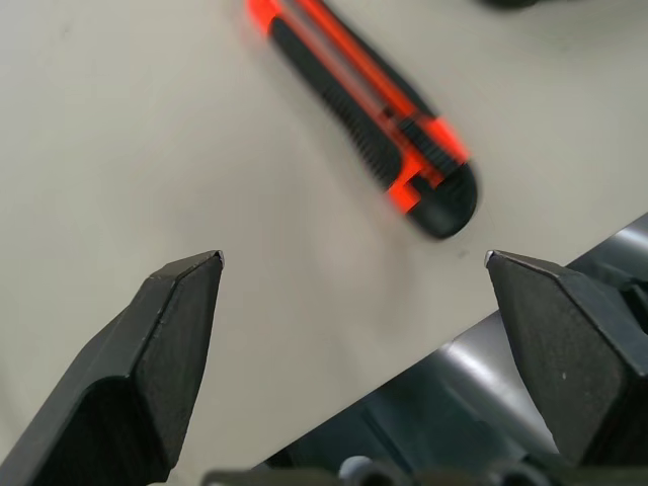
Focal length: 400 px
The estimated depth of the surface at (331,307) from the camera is 15.4 cm.
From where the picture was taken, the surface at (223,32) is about 16.7 cm away.
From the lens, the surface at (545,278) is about 7.8 cm away.
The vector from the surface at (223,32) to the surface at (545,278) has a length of 15.7 cm.
